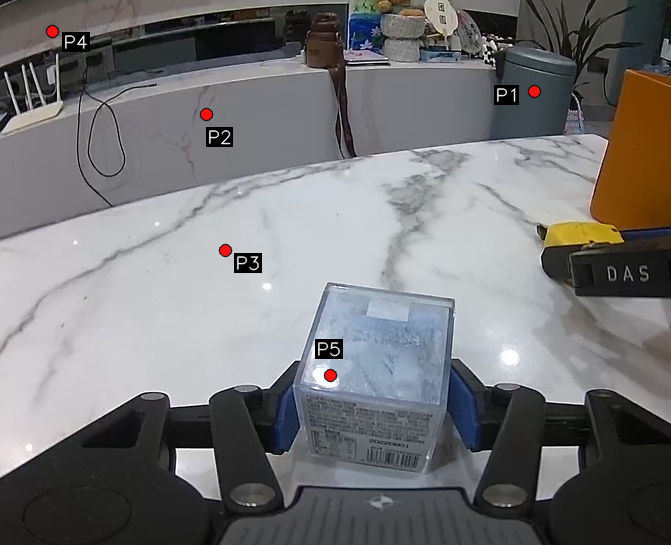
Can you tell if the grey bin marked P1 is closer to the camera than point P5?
No.

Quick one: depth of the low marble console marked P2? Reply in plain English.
The camera is separated from the low marble console marked P2 by 111 centimetres.

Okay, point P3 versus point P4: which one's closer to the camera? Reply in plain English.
Between point P3 and point P4, the one more in the foreground is point P3.

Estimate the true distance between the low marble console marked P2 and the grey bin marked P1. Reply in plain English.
The segment joining the low marble console marked P2 and the grey bin marked P1 has a length of 99 centimetres.

